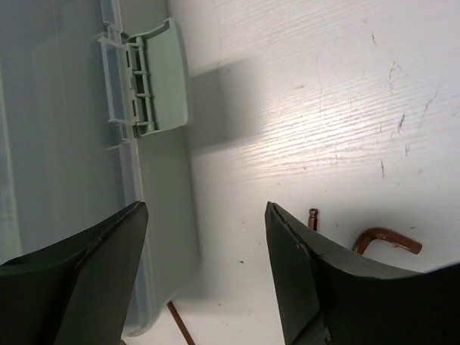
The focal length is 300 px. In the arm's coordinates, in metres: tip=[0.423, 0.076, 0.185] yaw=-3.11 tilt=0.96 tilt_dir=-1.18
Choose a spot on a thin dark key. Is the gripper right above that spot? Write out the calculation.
Thin dark key: at (181, 327)
Spot straight below the gripper: (288, 191)
Offset right in the picture ≈ -0.131 m
Offset up in the picture ≈ -0.174 m
Picture right, in the arm's axes = (cos(yaw), sin(yaw)) = (cos(-3.11), sin(-3.11)) = (-1.000, -0.032)
Picture up, in the arm's axes = (-sin(yaw), cos(yaw)) = (0.032, -1.000)
Move = offset right * picture right + offset up * picture up = -0.131 * (-1.000, -0.032) + (-0.174) * (0.032, -1.000) = (0.125, 0.178) m
New position = tip + move = (0.423, 0.076) + (0.125, 0.178) = (0.548, 0.254) m
Distance to move = sqrt(0.125^2 + 0.178^2) = 0.218 m
Lined up (within 0.02 m)? 0.218 >= 0.02, so no
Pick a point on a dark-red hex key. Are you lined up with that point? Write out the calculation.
Dark-red hex key: at (389, 234)
Spot straight below the gripper: (288, 191)
Offset right in the picture ≈ 0.092 m
Offset up in the picture ≈ -0.035 m
Picture right, in the arm's axes = (cos(yaw), sin(yaw)) = (cos(-3.11), sin(-3.11)) = (-1.000, -0.032)
Picture up, in the arm's axes = (-sin(yaw), cos(yaw)) = (0.032, -1.000)
Move = offset right * picture right + offset up * picture up = 0.092 * (-1.000, -0.032) + (-0.035) * (0.032, -1.000) = (-0.093, 0.032) m
New position = tip + move = (0.423, 0.076) + (-0.093, 0.032) = (0.330, 0.108) m
Distance to move = sqrt((-0.093)^2 + 0.032^2) = 0.098 m
Lined up (within 0.02 m)? 0.098 >= 0.02, so no
